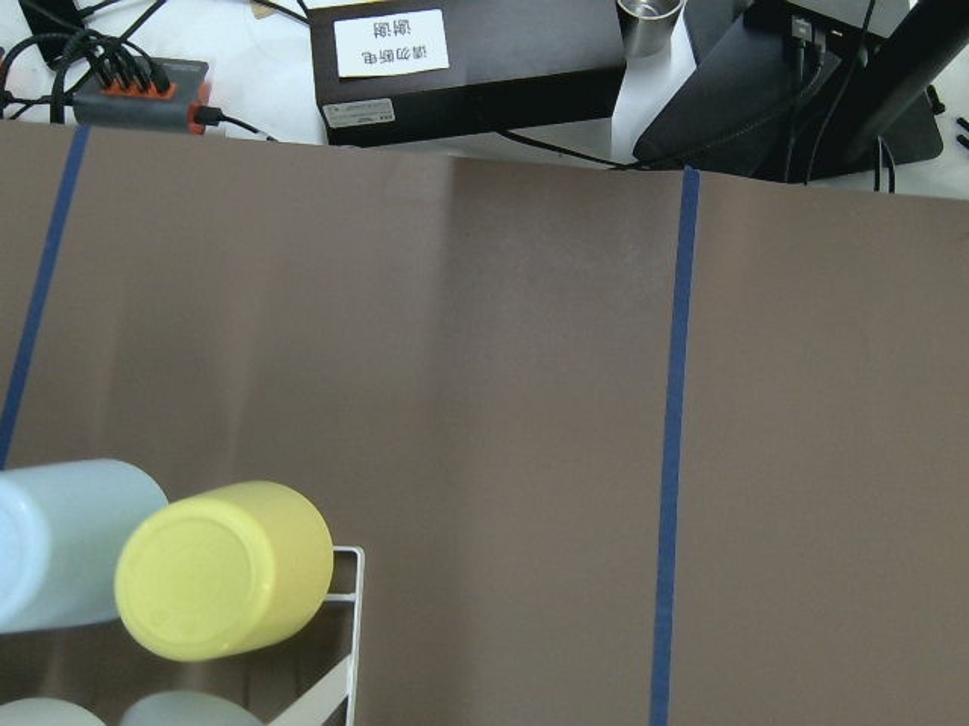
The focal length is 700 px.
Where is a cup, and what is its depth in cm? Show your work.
Pixel: (68, 515)
Edges: (83, 462), (83, 623)
Apparent span = 623 - 462 = 161 px
Physical span ≈ 6.6 cm
Depth = focal length × physical span / apparent span = 700 × 6.6 / 161 = 28.7 cm
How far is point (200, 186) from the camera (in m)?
0.452
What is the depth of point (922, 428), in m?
0.414
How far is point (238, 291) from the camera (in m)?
0.437
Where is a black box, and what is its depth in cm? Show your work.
Pixel: (533, 61)
Edges: (314, 80), (623, 46)
Apparent span = √((623 - 314)² + (80 - 46)²) = 311 px
Physical span ≈ 22.4 cm
Depth = focal length × physical span / apparent span = 700 × 22.4 / 311 = 50.4 cm
